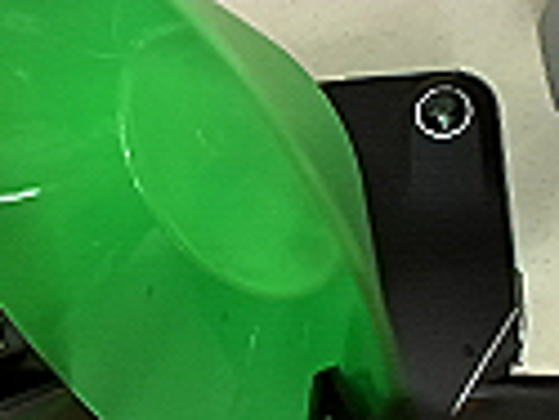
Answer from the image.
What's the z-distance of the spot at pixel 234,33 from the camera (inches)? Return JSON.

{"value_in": 4}

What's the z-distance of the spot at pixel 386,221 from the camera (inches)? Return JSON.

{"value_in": 16}

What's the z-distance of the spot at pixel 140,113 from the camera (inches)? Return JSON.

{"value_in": 7}

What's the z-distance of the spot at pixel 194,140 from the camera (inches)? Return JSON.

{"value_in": 7}

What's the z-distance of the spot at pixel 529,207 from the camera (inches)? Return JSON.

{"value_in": 25}

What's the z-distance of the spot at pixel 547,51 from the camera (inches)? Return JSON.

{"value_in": 25}

